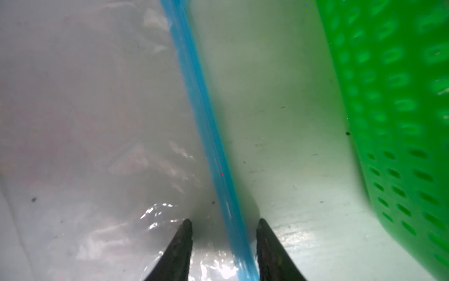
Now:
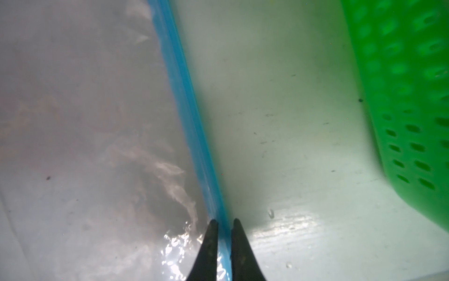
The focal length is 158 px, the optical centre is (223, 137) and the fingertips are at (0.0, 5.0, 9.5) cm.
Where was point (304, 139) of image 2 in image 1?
[293, 169]
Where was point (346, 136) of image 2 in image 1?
[334, 168]
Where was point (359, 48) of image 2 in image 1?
[345, 86]
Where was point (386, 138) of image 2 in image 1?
[371, 173]
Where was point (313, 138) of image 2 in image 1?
[301, 168]
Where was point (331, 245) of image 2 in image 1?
[320, 278]
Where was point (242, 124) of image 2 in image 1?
[232, 152]
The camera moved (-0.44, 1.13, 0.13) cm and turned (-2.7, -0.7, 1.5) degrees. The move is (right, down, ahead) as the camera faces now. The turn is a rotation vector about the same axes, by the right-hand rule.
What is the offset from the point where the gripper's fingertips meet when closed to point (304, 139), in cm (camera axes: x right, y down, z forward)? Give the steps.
In image 1: (293, 169)
Lens distortion: small, but non-square pixels can throw off triangulation
Estimated depth ≈ 9.2 cm
Right of the camera = (x - centre x) * depth / focal length = (304 - 223) * 9.2 / 158 = 4.7 cm
Down from the camera = (y - centre y) * depth / focal length = (139 - 137) * 9.2 / 158 = 0.1 cm
From the fingertips = (right, down, depth) - fingertips = (4.7, 0.1, 9.2) - (0.0, 5.0, 9.5) = (4.7, -4.9, -0.3) cm
Would the fingertips close on that exact spot? no
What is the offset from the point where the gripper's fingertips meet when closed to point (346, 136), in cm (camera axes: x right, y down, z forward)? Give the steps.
In image 1: (334, 168)
Lens distortion: small, but non-square pixels can throw off triangulation
Estimated depth ≈ 9.2 cm
Right of the camera = (x - centre x) * depth / focal length = (346 - 223) * 9.2 / 158 = 7.2 cm
Down from the camera = (y - centre y) * depth / focal length = (136 - 137) * 9.2 / 158 = -0.1 cm
From the fingertips = (right, down, depth) - fingertips = (7.2, -0.1, 9.2) - (0.0, 5.0, 9.5) = (7.2, -5.1, -0.3) cm
Would the fingertips close on that exact spot? no
